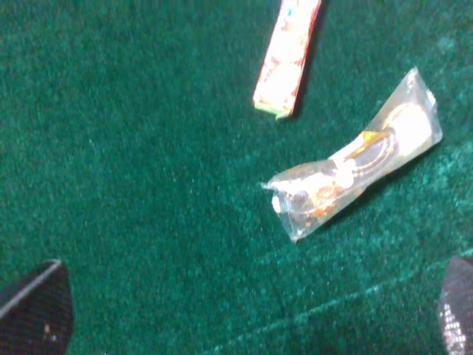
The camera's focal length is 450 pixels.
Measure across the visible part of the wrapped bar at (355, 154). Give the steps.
Real size ~ 13.8 cm
Endpoints: (275, 212), (435, 98)
Size in pixels = sqrt((435 - 275)**2 + (212 - 98)**2) = 196 px
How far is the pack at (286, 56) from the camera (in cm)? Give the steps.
Real size ~ 2.8 cm
Endpoints: (267, 51), (305, 61)
Size in pixels = sqrt((305 - 267)**2 + (61 - 51)**2) = 39 px
Depth = focal length * real size / size in pixels = 450 * 2.8 / 39 = 32.3 cm
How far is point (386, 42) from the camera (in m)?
0.345
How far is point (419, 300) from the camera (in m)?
0.314
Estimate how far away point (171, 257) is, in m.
0.323
